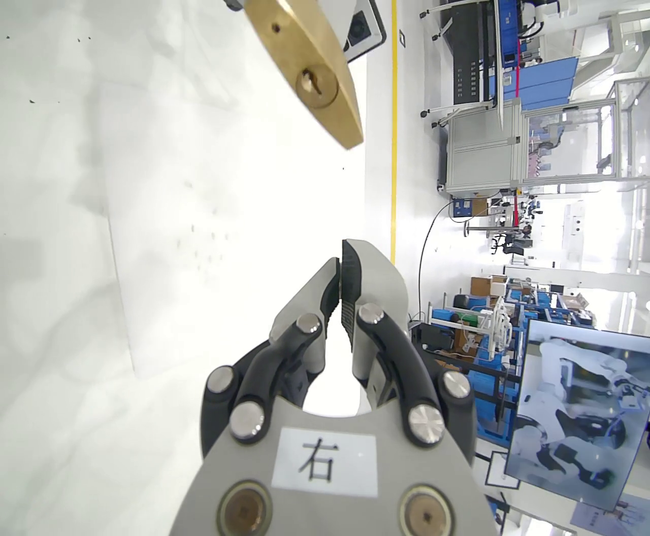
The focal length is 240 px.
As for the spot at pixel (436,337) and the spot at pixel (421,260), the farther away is the spot at pixel (421,260).
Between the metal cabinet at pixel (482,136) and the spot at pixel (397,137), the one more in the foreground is the spot at pixel (397,137).
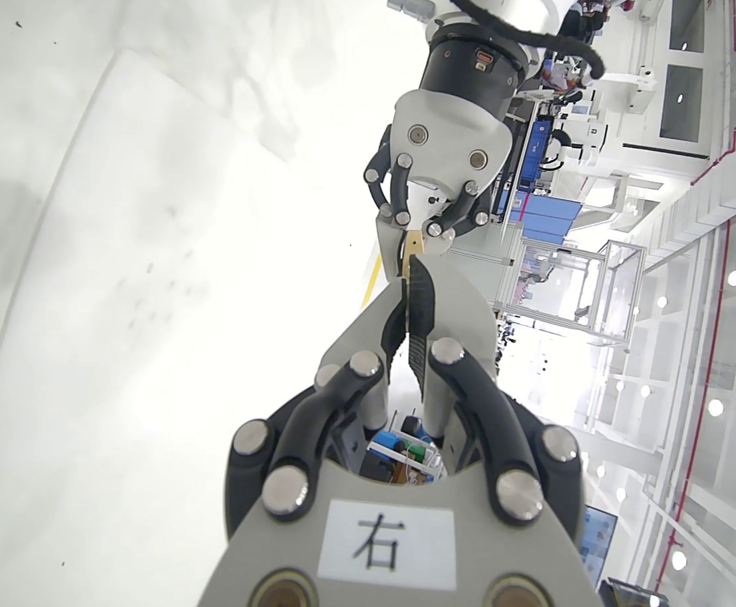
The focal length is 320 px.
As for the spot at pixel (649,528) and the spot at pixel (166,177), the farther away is the spot at pixel (649,528).
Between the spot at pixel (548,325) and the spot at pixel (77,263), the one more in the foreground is the spot at pixel (77,263).
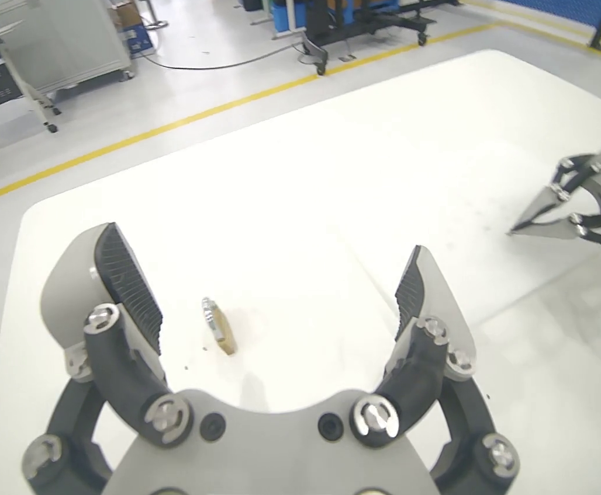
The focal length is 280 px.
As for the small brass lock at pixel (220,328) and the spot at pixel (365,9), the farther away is the spot at pixel (365,9).
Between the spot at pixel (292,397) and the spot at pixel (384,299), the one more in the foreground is the spot at pixel (292,397).
